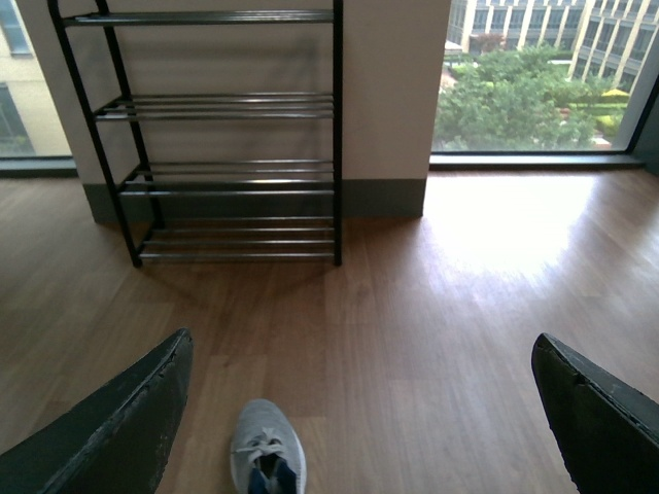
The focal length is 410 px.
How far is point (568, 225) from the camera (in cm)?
110.7
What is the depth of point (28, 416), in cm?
64.6
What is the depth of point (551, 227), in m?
1.098
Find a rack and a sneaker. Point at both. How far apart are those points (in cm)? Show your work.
Rack: pixel (307, 236), depth ≈ 108.3 cm
Sneaker: pixel (266, 448), depth ≈ 53.9 cm
Difference across the image ≈ 30.2 cm
Depth difference = 108.3 - 53.9 = 54.4 cm
Straight-line distance = √(difference across the image² + depth difference²) = √(30.2² + 54.4²) = 62.2 cm
